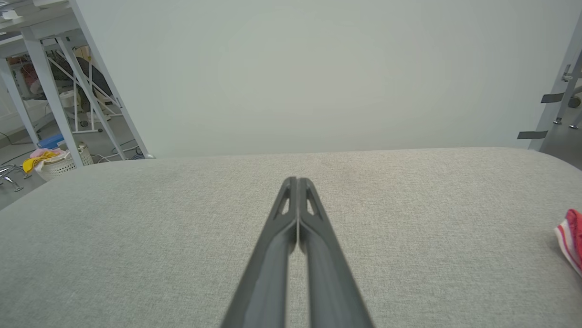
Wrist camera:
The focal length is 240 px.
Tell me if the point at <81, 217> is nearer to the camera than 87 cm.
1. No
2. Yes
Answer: 2.
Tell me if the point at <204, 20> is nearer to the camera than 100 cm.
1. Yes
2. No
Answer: 1.
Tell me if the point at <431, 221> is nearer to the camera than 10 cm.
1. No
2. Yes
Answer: 1.
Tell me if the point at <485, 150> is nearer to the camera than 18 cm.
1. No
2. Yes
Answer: 1.
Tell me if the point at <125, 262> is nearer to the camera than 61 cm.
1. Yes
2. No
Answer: 1.
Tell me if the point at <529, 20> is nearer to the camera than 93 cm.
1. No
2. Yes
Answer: 2.
